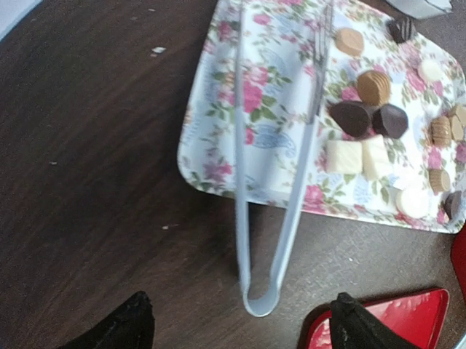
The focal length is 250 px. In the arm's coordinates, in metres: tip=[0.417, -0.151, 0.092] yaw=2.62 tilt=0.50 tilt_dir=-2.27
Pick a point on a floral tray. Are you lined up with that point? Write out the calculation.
Floral tray: at (279, 27)
Where the gripper would land: (231, 260)
Gap right in the picture ≈ 0.040 m
Gap up in the picture ≈ 0.194 m
Picture right, in the arm's axes = (cos(yaw), sin(yaw)) = (cos(2.62), sin(2.62)) = (-0.867, 0.498)
Picture up, in the arm's axes = (-sin(yaw), cos(yaw)) = (-0.498, -0.867)
Move = gap right × picture right + gap up × picture up = 0.040 × (-0.867, 0.498) + 0.194 × (-0.498, -0.867) = (-0.131, -0.148) m
Goal = tip + move = (0.417, -0.151) + (-0.131, -0.148) = (0.286, -0.299) m
Distance to move = √((-0.131)² + (-0.148)²) = 0.198 m
Lined up (within 0.02 m)? 0.198 ≥ 0.02, so no
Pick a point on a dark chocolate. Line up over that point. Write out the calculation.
Dark chocolate: at (389, 119)
Where the gripper would land: (231, 260)
Gap right in the picture ≈ 0.128 m
Gap up in the picture ≈ 0.109 m
Picture right, in the arm's axes = (cos(yaw), sin(yaw)) = (cos(2.62), sin(2.62)) = (-0.867, 0.498)
Picture up, in the arm's axes = (-sin(yaw), cos(yaw)) = (-0.498, -0.867)
Move = gap right × picture right + gap up × picture up = 0.128 × (-0.867, 0.498) + 0.109 × (-0.498, -0.867) = (-0.165, -0.031) m
Goal = tip + move = (0.417, -0.151) + (-0.165, -0.031) = (0.252, -0.182) m
Distance to move = √((-0.165)² + (-0.031)²) = 0.168 m
Lined up before moving (within 0.02 m)? 0.168 ≥ 0.02, so no
